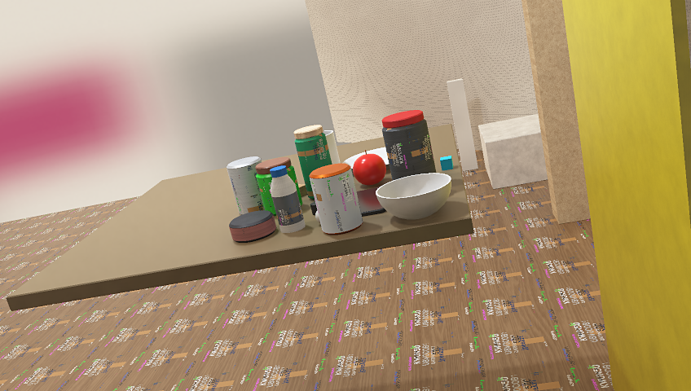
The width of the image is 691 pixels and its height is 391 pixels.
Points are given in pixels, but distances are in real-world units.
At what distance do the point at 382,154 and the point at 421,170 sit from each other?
0.363 meters

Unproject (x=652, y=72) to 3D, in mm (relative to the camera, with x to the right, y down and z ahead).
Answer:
(507, -203, 1136)

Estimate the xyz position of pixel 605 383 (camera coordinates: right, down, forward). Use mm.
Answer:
(797, 575, 2102)

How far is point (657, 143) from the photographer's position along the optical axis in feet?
3.872

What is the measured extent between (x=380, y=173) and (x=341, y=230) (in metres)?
0.278

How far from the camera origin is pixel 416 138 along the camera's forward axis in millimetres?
1294

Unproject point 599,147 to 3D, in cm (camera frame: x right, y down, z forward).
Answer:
(61.0, -11.5, 165.0)

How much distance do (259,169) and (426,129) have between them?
33.9 centimetres

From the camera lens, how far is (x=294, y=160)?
1882 mm

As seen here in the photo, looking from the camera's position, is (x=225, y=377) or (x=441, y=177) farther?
(x=225, y=377)

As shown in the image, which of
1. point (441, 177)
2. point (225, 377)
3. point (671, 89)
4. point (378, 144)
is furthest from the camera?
point (225, 377)

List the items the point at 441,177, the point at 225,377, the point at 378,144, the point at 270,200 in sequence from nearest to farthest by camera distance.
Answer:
the point at 441,177
the point at 270,200
the point at 378,144
the point at 225,377

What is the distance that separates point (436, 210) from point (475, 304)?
1720 millimetres

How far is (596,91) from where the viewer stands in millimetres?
1567

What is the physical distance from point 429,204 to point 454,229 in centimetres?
5.9

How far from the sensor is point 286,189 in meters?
1.241

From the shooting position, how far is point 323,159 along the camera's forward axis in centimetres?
140.8

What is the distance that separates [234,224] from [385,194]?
11.24 inches

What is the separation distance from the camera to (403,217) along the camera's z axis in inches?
46.14

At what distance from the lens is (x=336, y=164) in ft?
3.969

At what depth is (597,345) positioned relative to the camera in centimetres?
230.8
